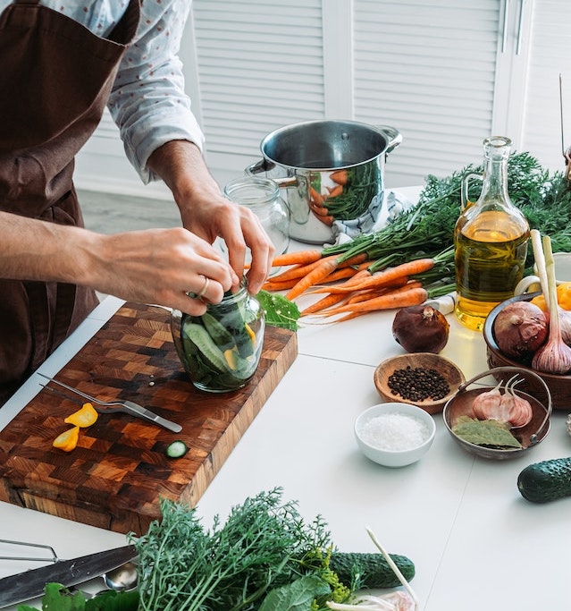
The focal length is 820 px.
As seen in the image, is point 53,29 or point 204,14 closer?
point 53,29

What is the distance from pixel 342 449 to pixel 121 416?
1.13ft

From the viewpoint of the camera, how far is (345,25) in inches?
124

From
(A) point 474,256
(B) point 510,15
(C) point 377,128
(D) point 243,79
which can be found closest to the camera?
(A) point 474,256

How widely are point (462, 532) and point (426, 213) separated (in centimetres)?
82

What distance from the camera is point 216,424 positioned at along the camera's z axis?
48.4 inches

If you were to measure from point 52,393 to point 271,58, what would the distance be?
2.37 meters

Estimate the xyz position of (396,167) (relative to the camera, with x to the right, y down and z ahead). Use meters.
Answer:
(0.47, -0.58, 3.42)

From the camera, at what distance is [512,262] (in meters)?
1.42

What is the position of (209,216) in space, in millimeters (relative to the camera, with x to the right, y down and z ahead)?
(-125, -147, 1338)

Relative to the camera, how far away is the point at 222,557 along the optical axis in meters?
0.93

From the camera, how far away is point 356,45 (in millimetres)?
3189

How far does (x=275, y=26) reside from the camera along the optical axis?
10.8ft

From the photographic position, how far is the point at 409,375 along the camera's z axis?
1.33 metres

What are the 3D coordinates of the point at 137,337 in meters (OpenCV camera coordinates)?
(-0.27, 0.06, 1.46)

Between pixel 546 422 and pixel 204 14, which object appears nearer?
pixel 546 422

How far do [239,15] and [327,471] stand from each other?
2581 mm

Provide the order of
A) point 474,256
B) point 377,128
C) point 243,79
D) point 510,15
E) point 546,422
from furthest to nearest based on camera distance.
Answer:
point 243,79, point 510,15, point 377,128, point 474,256, point 546,422

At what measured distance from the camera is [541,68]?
9.75 feet

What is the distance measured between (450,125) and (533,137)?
321mm

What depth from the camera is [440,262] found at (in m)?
1.63

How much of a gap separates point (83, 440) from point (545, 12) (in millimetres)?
2388

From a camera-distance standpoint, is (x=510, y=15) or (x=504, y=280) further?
(x=510, y=15)
